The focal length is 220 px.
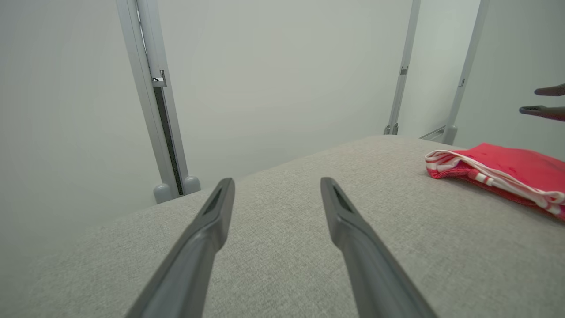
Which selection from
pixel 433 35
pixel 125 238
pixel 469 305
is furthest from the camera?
pixel 433 35

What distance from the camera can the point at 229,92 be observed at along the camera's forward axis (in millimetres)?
567

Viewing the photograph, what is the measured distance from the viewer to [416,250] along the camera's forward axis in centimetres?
17.5

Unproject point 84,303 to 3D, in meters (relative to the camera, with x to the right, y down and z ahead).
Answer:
(-0.135, 0.092, 0.140)

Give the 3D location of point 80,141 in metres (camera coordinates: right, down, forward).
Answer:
(-0.407, -0.056, 0.421)

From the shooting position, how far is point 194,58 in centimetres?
49.1

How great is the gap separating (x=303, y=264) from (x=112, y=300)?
13.5 centimetres

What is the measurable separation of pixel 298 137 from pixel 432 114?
99.7 cm

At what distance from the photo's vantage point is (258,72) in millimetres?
593

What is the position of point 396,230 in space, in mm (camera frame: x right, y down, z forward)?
(103, 56, 197)

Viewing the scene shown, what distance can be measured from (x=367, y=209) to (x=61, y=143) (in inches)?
21.89

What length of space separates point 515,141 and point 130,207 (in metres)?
1.38

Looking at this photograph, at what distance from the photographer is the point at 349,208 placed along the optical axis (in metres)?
0.08

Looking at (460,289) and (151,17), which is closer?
(460,289)

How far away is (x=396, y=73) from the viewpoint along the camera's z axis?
0.98m

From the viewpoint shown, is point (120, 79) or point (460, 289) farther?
point (120, 79)

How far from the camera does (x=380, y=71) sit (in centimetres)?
90.7

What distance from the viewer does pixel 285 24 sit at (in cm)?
58.8

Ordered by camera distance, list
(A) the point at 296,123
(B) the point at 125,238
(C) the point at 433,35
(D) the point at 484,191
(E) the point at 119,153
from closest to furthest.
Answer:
1. (B) the point at 125,238
2. (D) the point at 484,191
3. (E) the point at 119,153
4. (A) the point at 296,123
5. (C) the point at 433,35

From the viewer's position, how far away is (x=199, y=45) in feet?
1.59

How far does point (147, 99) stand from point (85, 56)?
12.3 cm

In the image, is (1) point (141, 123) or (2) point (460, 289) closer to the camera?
(2) point (460, 289)

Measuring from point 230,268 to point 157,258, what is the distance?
0.06 metres
